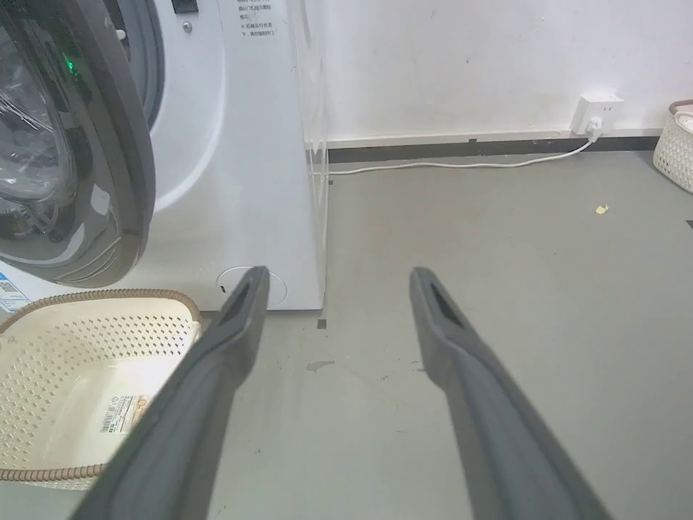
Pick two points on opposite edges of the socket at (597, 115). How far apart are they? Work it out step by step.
Physical span ≈ 10.6 cm
Opposite edges: (576, 108), (615, 121)
Apparent span = √((615 − 576)² + (121 − 108)²) = 41 px
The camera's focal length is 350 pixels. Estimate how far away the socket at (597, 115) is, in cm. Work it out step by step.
Distance = focal length × physical span ÷ apparent span = 350 × 10.6 ÷ 41 = 90.5 cm
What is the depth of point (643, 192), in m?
0.833
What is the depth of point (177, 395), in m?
0.070
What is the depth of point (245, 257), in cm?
52.9
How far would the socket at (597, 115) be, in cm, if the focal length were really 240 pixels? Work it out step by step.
Distance = focal length × physical span ÷ apparent span = 240 × 10.6 ÷ 41 = 62.0 cm
